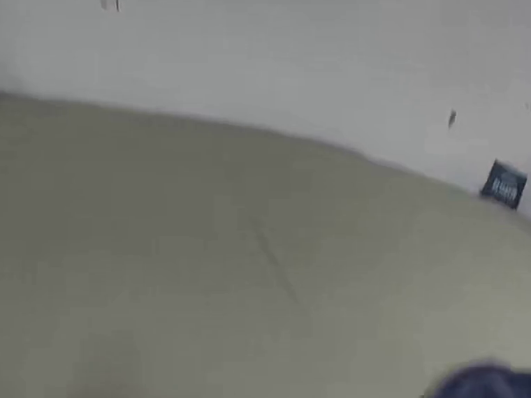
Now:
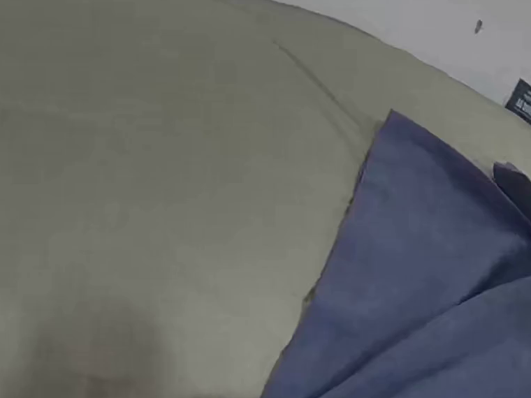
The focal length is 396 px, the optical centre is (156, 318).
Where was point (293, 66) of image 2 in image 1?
[270, 263]
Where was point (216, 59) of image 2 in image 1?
[203, 277]
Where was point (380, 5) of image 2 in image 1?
[357, 118]
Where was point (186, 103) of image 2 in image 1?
[178, 360]
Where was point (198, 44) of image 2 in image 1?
[186, 255]
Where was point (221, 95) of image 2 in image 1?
[206, 338]
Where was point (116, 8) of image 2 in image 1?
[112, 199]
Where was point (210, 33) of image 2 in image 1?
[197, 229]
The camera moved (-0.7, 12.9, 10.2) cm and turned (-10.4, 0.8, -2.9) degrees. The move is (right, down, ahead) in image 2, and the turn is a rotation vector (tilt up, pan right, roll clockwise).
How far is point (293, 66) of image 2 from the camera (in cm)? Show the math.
Match in image 1: (270, 263)
Lens distortion: too large to triangulate
Estimated depth ~ 36.6 cm
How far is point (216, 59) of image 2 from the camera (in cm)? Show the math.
Match in image 1: (203, 277)
Lens distortion: too large to triangulate
Estimated depth ~ 33.2 cm
